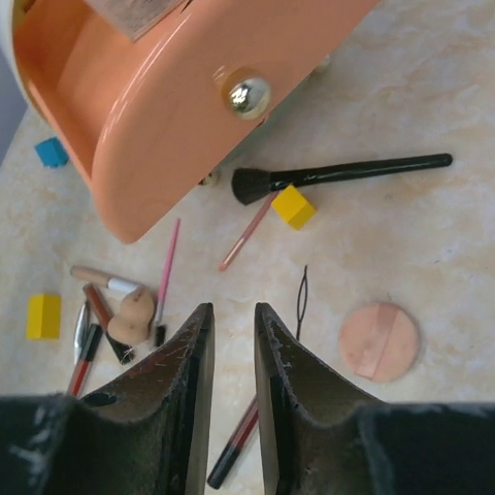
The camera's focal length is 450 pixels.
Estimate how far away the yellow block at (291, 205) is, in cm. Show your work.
Actual size ≈ 3.3 cm
Opposite edges: (279, 193), (306, 220)
Size in pixels = √((306 − 279)² + (220 − 193)²) = 38 px
Distance = focal length × actual size / size in pixels = 450 × 3.3 / 38 = 39.1 cm
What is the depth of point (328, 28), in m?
0.22
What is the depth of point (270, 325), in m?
0.12
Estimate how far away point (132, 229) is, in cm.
25.1
